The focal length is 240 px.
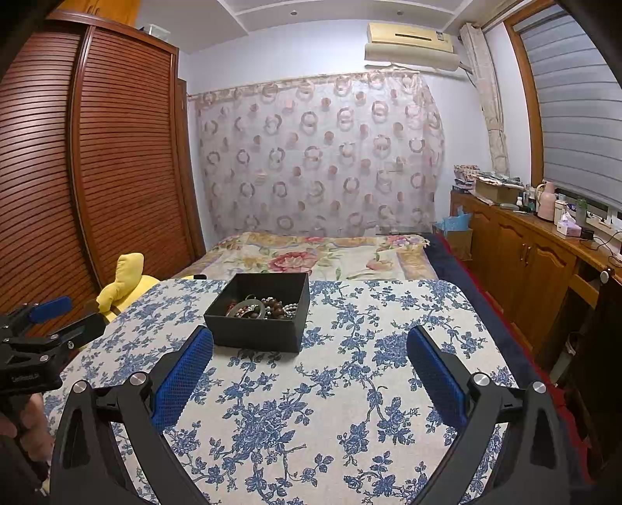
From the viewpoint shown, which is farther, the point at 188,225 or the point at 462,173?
the point at 462,173

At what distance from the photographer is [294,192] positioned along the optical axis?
2.130m

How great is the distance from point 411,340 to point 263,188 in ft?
7.276

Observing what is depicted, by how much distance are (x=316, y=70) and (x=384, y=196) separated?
1344 millimetres

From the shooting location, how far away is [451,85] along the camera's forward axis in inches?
58.98

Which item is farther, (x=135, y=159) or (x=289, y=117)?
(x=289, y=117)

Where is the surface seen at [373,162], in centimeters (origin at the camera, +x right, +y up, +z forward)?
(56.5, 87.7, 193.8)

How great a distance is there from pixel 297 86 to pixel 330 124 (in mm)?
484

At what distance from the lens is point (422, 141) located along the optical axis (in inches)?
69.18

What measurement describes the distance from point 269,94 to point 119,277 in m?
2.001

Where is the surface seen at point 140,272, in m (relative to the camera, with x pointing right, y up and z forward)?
(-0.566, -0.033, 0.659)

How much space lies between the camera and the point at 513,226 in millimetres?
1058

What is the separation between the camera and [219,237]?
2.401 metres

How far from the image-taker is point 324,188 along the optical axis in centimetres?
209.0

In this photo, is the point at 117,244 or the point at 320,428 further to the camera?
the point at 117,244

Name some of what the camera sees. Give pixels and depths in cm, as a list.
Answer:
- box (258,311): 35.5 cm
- blue-floral tablecloth (330,408): 22.0 cm

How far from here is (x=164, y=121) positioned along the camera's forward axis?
0.999 m

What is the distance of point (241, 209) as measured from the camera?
2.244m
